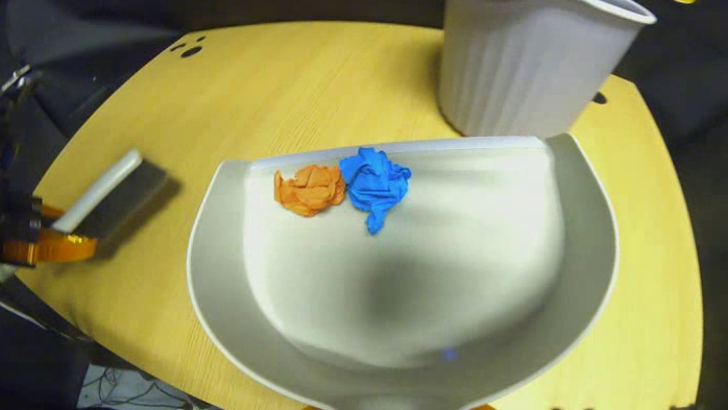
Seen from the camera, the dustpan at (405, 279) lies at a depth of 15.3 centimetres.
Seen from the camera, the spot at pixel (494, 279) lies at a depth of 14.3 centimetres.
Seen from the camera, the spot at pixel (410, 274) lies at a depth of 15.4 centimetres.
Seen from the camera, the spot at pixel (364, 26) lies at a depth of 37.9 centimetres.
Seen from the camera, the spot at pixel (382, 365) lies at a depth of 13.2 centimetres.
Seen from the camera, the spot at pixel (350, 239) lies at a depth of 16.9 centimetres.
